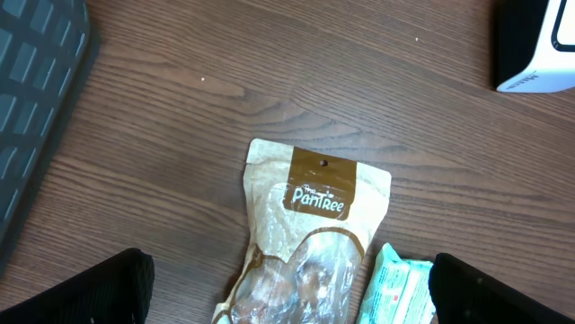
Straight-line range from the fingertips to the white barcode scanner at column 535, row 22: three hundred forty-three millimetres.
